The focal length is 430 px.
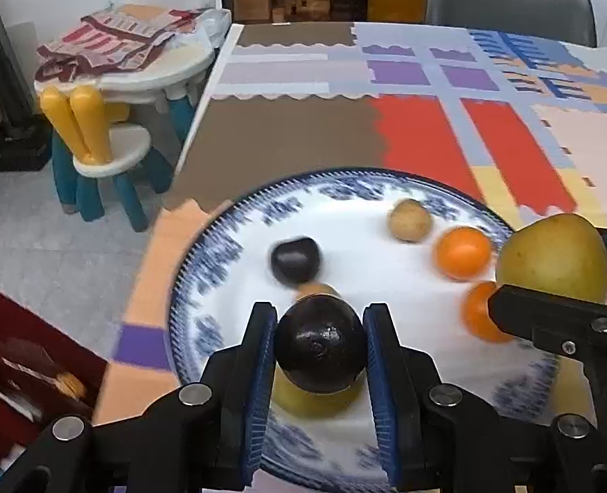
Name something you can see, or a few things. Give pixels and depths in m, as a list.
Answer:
- tangerine (463, 253): 0.227 m
- blue-and-white plate (214, 264): 0.245 m
- dark plum (321, 345): 0.105 m
- yellow-green pear (553, 260): 0.128 m

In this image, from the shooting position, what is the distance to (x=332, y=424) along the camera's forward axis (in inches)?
7.24

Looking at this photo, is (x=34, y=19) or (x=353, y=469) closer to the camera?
(x=353, y=469)

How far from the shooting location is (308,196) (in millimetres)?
286

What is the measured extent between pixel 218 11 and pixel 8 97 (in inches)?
40.89

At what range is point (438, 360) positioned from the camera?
20.7 centimetres

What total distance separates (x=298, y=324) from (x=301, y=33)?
53.8 centimetres

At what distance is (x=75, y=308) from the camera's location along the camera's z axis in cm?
109.3

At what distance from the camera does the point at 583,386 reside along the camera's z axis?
190mm

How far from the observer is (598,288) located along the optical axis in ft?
0.414

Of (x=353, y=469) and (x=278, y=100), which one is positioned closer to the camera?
(x=353, y=469)

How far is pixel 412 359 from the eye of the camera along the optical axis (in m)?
0.093

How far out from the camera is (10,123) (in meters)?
1.506

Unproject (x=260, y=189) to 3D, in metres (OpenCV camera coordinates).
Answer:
(-0.029, -0.038, 0.285)

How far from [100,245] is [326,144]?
1135mm

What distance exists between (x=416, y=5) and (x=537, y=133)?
0.941 m

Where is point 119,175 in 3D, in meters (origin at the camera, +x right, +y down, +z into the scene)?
(-0.563, -0.207, 1.203)

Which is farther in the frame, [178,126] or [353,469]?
[178,126]
